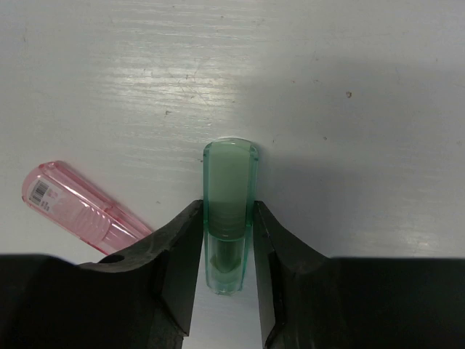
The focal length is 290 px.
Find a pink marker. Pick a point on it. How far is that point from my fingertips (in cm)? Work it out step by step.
Where the fingertips would meet: pixel (227, 209), depth: about 14.9 cm
Pink marker: pixel (55, 192), depth: about 14.1 cm
Forward = object depth - fingertip depth = 14.1 - 14.9 = -0.8 cm
Right of the fingertips: about -8.6 cm
Down from the fingertips: about -0.9 cm
Straight-line distance = sqrt(forward^2 + right^2 + down^2) = sqrt((-0.8)^2 + (-8.6)^2 + (-0.9)^2) = 8.7 cm
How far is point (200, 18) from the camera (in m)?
0.129
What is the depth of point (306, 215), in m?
0.148
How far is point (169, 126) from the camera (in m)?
0.142
